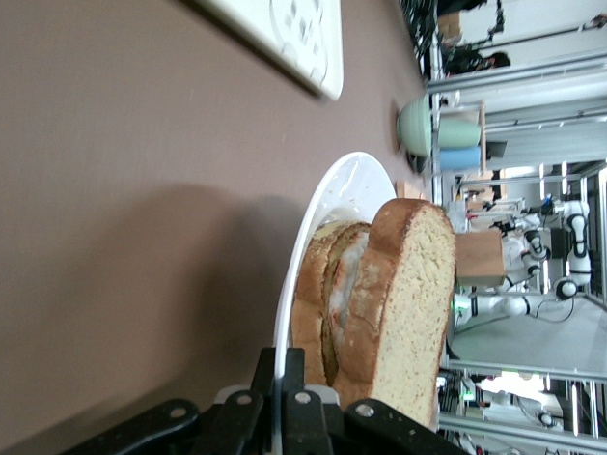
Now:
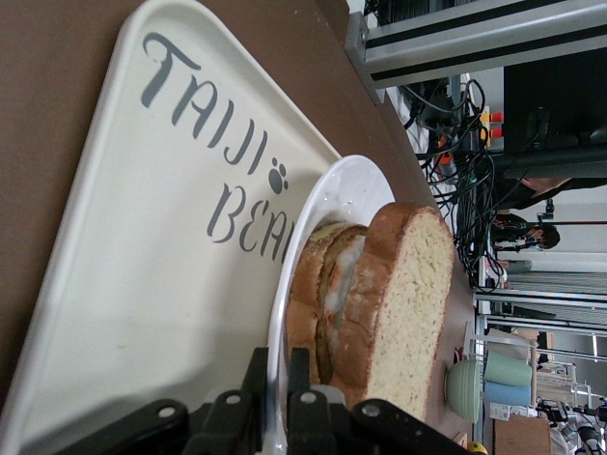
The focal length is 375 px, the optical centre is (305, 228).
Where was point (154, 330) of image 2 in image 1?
out of view
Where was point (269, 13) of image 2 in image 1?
out of view
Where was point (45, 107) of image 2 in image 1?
out of view
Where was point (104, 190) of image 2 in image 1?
out of view
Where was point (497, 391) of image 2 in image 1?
[450, 158]
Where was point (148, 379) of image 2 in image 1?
out of view
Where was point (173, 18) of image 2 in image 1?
out of view
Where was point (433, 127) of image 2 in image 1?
out of view
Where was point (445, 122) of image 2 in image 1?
out of view
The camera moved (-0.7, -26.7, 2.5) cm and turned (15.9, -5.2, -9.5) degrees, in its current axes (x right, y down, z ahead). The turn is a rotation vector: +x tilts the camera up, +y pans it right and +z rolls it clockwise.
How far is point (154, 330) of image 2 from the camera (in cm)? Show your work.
Match in image 1: out of view, so can't triangulate
Depth by eye ≈ 13.8 cm
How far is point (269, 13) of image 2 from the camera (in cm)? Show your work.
Match in image 1: out of view, so can't triangulate
Depth by eye ≈ 21.0 cm
